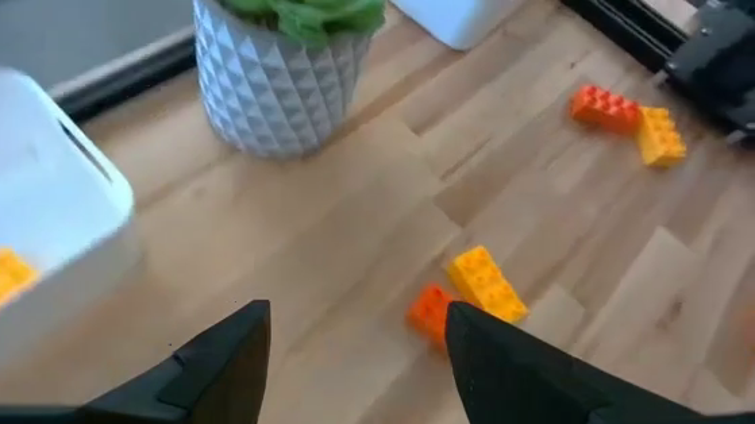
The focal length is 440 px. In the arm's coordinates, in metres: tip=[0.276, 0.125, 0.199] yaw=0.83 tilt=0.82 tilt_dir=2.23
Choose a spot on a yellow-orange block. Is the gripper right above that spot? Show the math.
Yellow-orange block: pixel (3, 276)
Where the gripper would land: (284, 410)
Offset right in the image ≈ -0.185 m
Offset up in the image ≈ 0.073 m
Image right, in the arm's axes = (cos(yaw), sin(yaw)) = (cos(0.83), sin(0.83)) = (0.675, 0.738)
Image up, in the arm's axes = (-sin(yaw), cos(yaw)) = (-0.738, 0.675)
Move = offset right · image right + offset up · image up = -0.185 · (0.675, 0.738) + 0.073 · (-0.738, 0.675) = (-0.179, -0.087) m
Target = tip + move = (0.276, 0.125) + (-0.179, -0.087) = (0.097, 0.038) m
Distance to move = √((-0.179)² + (-0.087)²) = 0.199 m
Lined up (within 0.02 m)? 0.199 ≥ 0.02, so no
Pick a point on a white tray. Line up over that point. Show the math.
White tray: pixel (6, 181)
Where the gripper would land: (284, 410)
Offset right in the image ≈ -0.215 m
Offset up in the image ≈ 0.154 m
Image right, in the arm's axes = (cos(yaw), sin(yaw)) = (cos(0.83), sin(0.83)) = (0.675, 0.738)
Image up, in the arm's axes = (-sin(yaw), cos(yaw)) = (-0.738, 0.675)
Move = offset right · image right + offset up · image up = -0.215 · (0.675, 0.738) + 0.154 · (-0.738, 0.675) = (-0.259, -0.055) m
Target = tip + move = (0.276, 0.125) + (-0.259, -0.055) = (0.017, 0.070) m
Distance to move = √((-0.259)² + (-0.055)²) = 0.265 m
Already lined up (within 0.02 m)? 0.265 ≥ 0.02, so no
